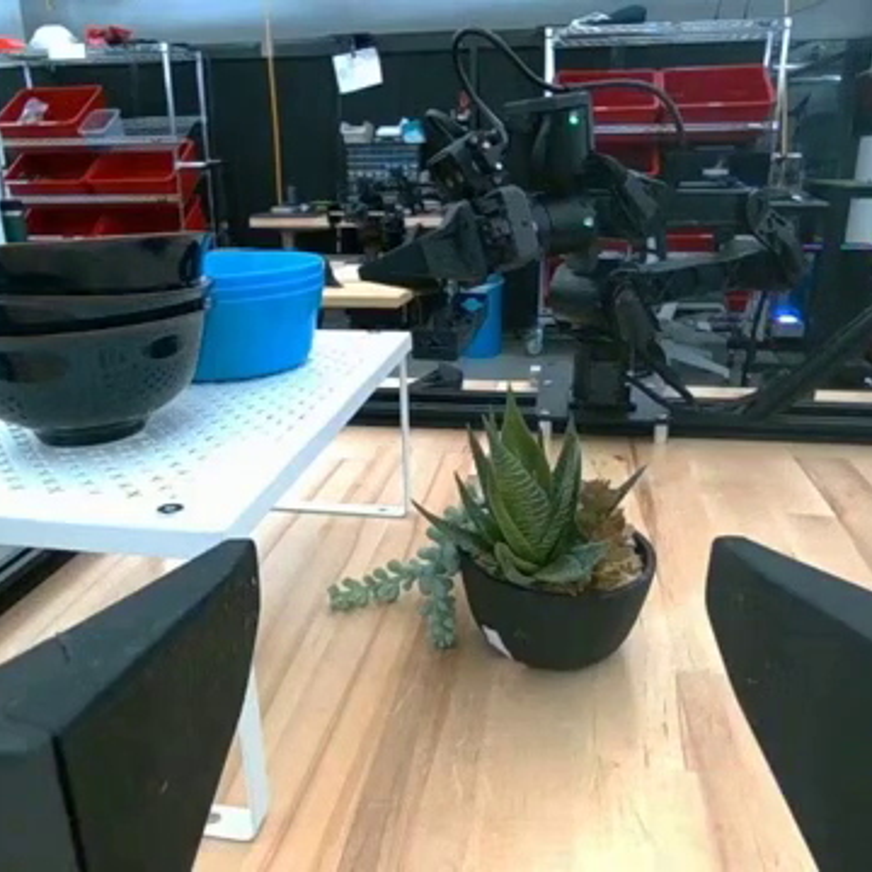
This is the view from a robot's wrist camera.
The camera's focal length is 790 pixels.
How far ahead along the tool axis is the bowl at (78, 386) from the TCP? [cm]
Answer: Roughly 19.8 cm
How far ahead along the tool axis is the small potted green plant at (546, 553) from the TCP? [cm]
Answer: Roughly 23.7 cm
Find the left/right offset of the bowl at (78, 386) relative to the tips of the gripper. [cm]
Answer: 14.5 cm left
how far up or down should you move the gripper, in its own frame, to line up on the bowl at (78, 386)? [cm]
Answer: 2.8 cm down
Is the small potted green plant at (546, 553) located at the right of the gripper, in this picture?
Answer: Yes
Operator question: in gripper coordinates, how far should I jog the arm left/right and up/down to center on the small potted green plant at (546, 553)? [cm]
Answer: 4.9 cm right and 12.1 cm down
